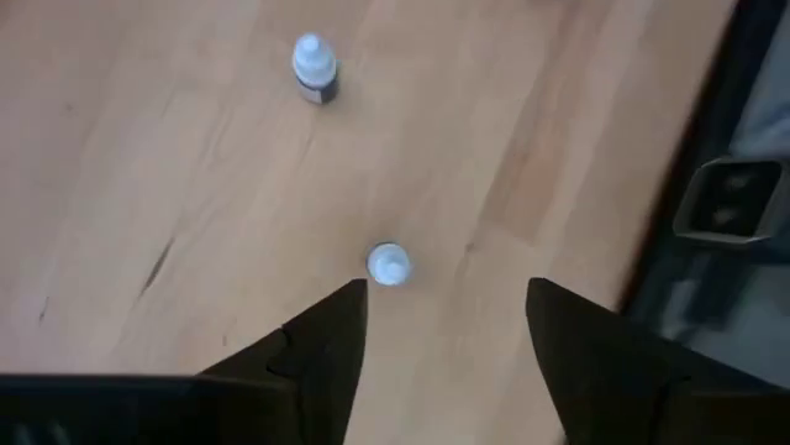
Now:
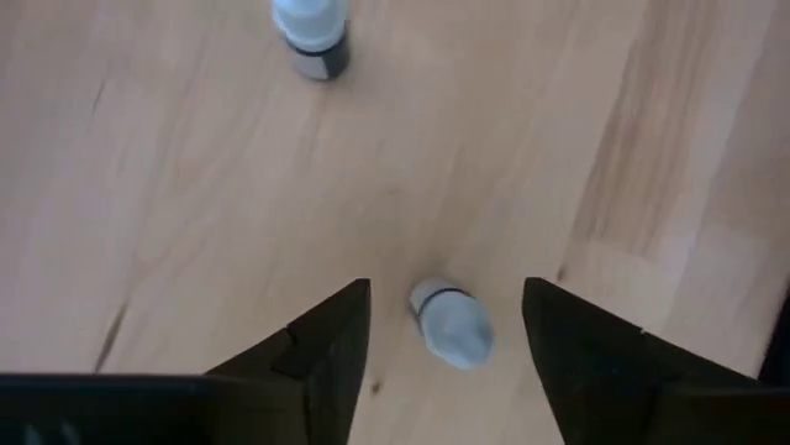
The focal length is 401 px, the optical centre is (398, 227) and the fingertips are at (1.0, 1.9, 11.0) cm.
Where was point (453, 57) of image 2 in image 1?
[409, 96]
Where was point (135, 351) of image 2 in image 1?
[174, 278]
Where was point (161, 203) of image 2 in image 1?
[202, 174]
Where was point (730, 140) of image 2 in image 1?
[590, 166]
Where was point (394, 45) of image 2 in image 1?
[369, 85]
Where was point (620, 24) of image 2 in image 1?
[519, 81]
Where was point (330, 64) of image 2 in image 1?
[323, 95]
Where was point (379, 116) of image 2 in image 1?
[355, 131]
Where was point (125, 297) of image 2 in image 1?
[173, 233]
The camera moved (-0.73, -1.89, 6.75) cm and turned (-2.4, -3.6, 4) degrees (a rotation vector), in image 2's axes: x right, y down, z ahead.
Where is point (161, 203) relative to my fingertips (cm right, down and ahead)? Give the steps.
In image 1: (202, 174)
Lens distortion: small
With the camera's turn undone = (202, 174) rotated by (2.4, 3.6, -4) degrees = (228, 171)
Disparity in x = 228 - 161 = 67 px
Pixels from centre = 228 - 398 = -170 px
Depth = (focal length * move right - pixels from centre * move ahead) / disparity = (401 * (-0.73) - (-170) * 6.75) / 67 = (-292.73 - (-1147.5)) / 67 = 854.77 / 67 = 12.8 cm
Right of the camera = (x - centre x) * depth / focal length = (161 - 398) * 12.8 / 401 = -7.6 cm
Down from the camera = (y - centre y) * depth / focal length = (203 - 227) * 12.8 / 401 = -0.8 cm
Offset = (right, down, depth) - fingertips = (-7.6, -0.8, 12.8) - (1.0, 1.9, 11.0) = (-8.6, -2.7, 1.8) cm
Between the fingers? no
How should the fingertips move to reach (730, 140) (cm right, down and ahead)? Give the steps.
In image 1: (590, 166)
Lens distortion: small
With the camera's turn undone = (590, 166) rotated by (2.4, 3.6, -4) degrees = (618, 132)
Disparity in x = 618 - 730 = -112 px
Pixels from centre = 618 - 398 = 220 px
Depth = (focal length * move right - pixels from centre * move ahead) / disparity = (401 * (-0.73) - 220 * 6.75) / (-112) = (-292.73 - 1485) / (-112) = -1777.73 / (-112) = 15.9 cm
Right of the camera = (x - centre x) * depth / focal length = (730 - 398) * 15.9 / 401 = 13.2 cm
Down from the camera = (y - centre y) * depth / focal length = (140 - 227) * 15.9 / 401 = -3.4 cm
Offset = (right, down, depth) - fingertips = (13.2, -3.4, 15.9) - (1.0, 1.9, 11.0) = (12.2, -5.3, 4.9) cm
Between the fingers? no
